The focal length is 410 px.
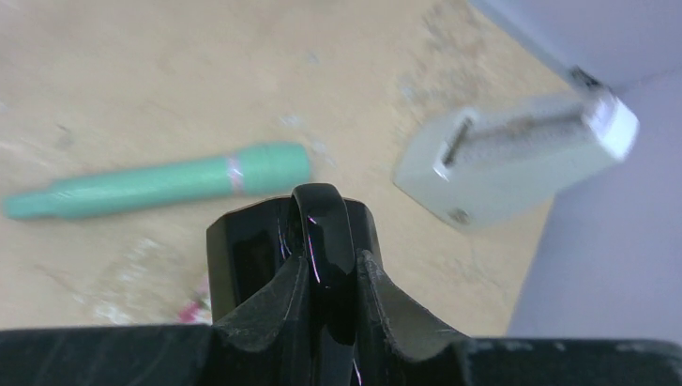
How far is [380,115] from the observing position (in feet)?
1.424

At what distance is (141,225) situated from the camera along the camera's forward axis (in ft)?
1.127

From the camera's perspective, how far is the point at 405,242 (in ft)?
1.392

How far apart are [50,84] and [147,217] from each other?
13.3 centimetres

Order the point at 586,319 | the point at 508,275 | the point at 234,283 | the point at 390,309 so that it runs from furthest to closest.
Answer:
the point at 508,275
the point at 586,319
the point at 234,283
the point at 390,309

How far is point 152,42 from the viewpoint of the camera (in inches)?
14.43

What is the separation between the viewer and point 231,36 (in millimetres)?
392

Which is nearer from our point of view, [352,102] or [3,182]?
[3,182]

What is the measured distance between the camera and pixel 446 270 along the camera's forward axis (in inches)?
17.18

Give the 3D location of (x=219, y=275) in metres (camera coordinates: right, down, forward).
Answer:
(-0.051, 0.034, 0.167)

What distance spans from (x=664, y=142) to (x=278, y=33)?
1.409 feet

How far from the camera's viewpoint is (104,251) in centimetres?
33.2

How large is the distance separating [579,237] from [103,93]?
516 millimetres

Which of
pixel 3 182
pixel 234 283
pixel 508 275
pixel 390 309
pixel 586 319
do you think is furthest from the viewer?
pixel 508 275

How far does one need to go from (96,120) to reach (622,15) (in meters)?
0.551

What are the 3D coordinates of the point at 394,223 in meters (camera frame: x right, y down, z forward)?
(0.055, 0.031, 0.423)

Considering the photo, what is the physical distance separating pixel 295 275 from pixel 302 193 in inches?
1.45

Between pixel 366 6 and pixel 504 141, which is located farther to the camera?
pixel 366 6

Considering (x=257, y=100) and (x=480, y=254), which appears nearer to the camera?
(x=257, y=100)

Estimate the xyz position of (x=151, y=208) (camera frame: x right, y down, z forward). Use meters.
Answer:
(-0.163, 0.013, 0.348)

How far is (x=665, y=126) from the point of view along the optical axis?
45.3 cm

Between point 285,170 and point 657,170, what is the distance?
15.48 inches

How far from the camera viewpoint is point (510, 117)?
0.338 metres
